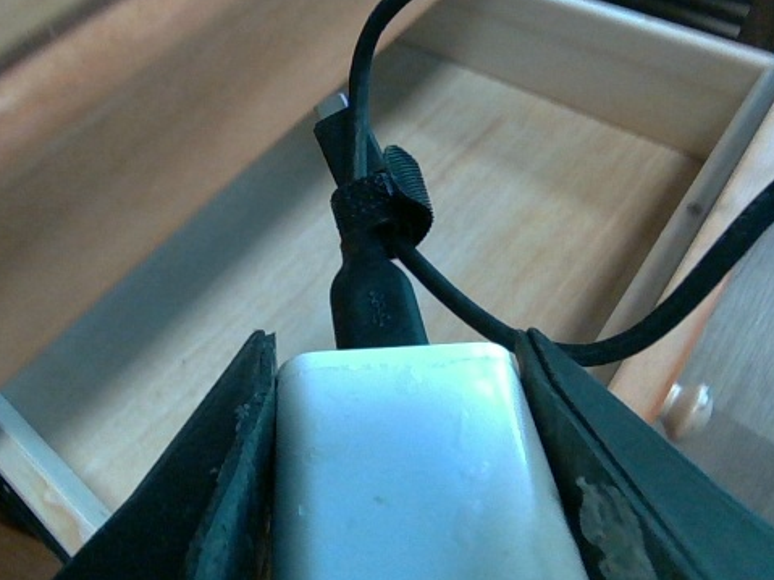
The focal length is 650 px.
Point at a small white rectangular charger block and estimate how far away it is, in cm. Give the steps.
Location: (416, 498)
Edge pixels: (277, 478), (551, 478)
Size in pixels = 551 - 277 = 274 px
Physical size ~ 3.3 cm
Depth = focal length * physical size / size in pixels = 650 * 3.3 / 274 = 7.8 cm
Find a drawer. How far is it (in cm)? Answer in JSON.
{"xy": [577, 128], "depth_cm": 38.4}
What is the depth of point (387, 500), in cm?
7.5
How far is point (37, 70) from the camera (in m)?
0.162
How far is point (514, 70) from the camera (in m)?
0.403
